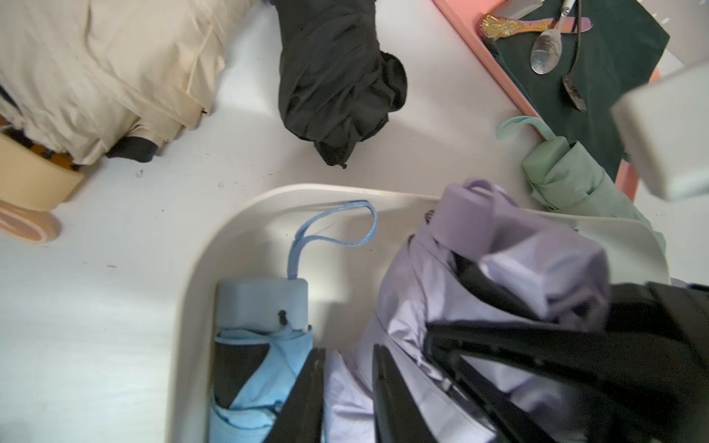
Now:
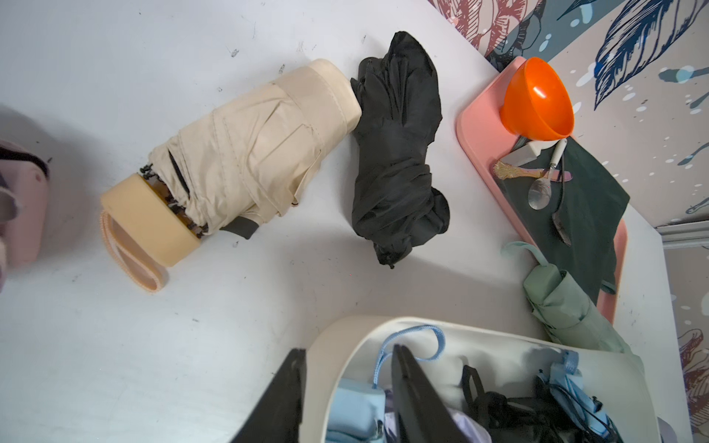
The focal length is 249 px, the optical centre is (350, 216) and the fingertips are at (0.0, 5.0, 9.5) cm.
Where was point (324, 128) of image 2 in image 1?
out of view
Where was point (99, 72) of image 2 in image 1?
out of view
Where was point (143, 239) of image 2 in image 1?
out of view
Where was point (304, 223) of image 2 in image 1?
[227, 135]
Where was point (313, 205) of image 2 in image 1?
[235, 111]
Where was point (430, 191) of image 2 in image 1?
[376, 55]
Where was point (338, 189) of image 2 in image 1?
[266, 85]
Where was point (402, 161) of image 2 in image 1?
[322, 12]
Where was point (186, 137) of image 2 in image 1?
out of view
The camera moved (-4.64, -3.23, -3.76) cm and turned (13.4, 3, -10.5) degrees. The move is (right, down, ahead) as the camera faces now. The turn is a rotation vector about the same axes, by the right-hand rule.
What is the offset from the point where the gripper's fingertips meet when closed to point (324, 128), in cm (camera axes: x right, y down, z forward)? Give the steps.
Match in image 1: out of view, so can't triangulate
Depth by eye ≈ 18.9 cm
Right of the camera ≈ -1.9 cm
Down from the camera ≈ -6.3 cm
From the fingertips = (right, down, depth) − fingertips = (-1.9, -6.3, 18.9) − (0.0, 5.0, 9.5) = (-1.9, -11.3, 9.4) cm
Would the fingertips close on that exact spot? no
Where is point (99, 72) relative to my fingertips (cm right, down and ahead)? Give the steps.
Match in image 1: out of view, so can't triangulate
Depth by eye ≈ 16.9 cm
Right of the camera ≈ -17.1 cm
Down from the camera ≈ -9.2 cm
From the fingertips = (right, down, depth) − fingertips = (-17.1, -9.2, 16.9) − (0.0, 5.0, 9.5) = (-17.1, -14.2, 7.4) cm
Would the fingertips close on that exact spot? no
